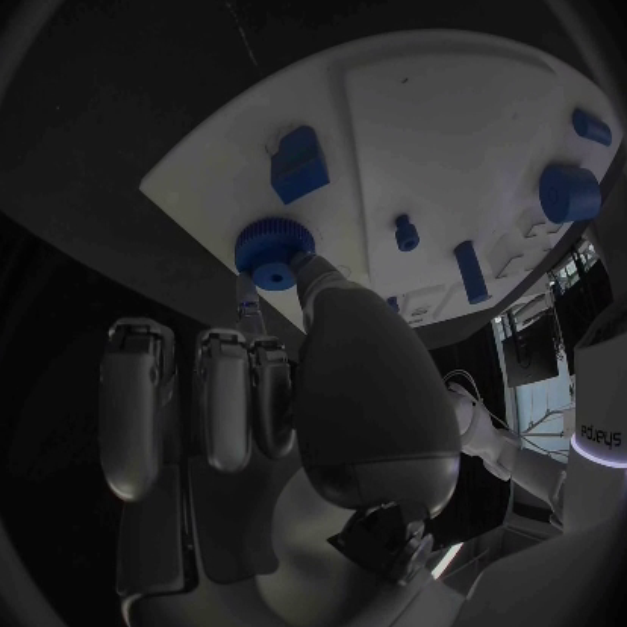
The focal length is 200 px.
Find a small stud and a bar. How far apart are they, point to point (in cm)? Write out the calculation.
Small stud: at (406, 232), depth ~ 10.1 cm
Bar: at (473, 271), depth ~ 11.4 cm
Gap across the image ~ 7.1 cm
Depth gap = 11.4 - 10.1 = 1.3 cm
Distance = sqrt(gap across the image**2 + depth gap**2) = sqrt(7.1**2 + 1.3**2) = 7.2 cm
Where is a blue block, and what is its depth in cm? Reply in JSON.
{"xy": [297, 162], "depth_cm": 7.0}
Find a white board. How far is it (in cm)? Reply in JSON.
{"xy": [206, 177], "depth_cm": 9.5}
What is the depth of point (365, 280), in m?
0.20
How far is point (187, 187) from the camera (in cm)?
9.8
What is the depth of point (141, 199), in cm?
10.3
